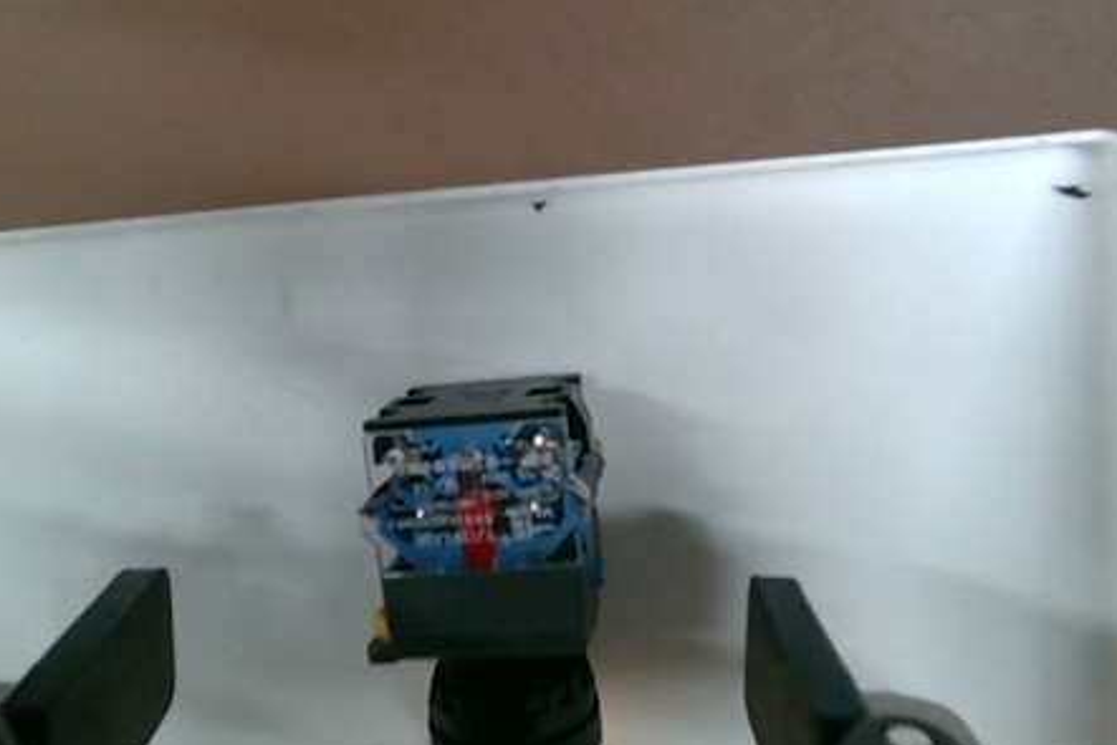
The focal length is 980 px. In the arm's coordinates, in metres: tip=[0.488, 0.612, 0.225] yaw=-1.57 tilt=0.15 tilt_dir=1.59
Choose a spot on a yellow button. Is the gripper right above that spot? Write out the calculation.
Yellow button: pixel (481, 577)
Where the gripper would land: (467, 594)
Offset right in the picture ≈ 0.005 m
Offset up in the picture ≈ 0.009 m
Picture right, in the arm's axes = (cos(yaw), sin(yaw)) = (cos(-1.57), sin(-1.57)) = (0.001, -1.000)
Picture up, in the arm's axes = (-sin(yaw), cos(yaw)) = (1.000, 0.001)
Move = offset right × picture right + offset up × picture up = 0.005 × (0.001, -1.000) + 0.009 × (1.000, 0.001) = (0.009, -0.005) m
Target = tip + move = (0.488, 0.612) + (0.009, -0.005) = (0.497, 0.607) m
Distance to move = √(0.009² + (-0.005)²) = 0.010 m
Lined up (within 0.02 m)? 0.010 < 0.02, so yes
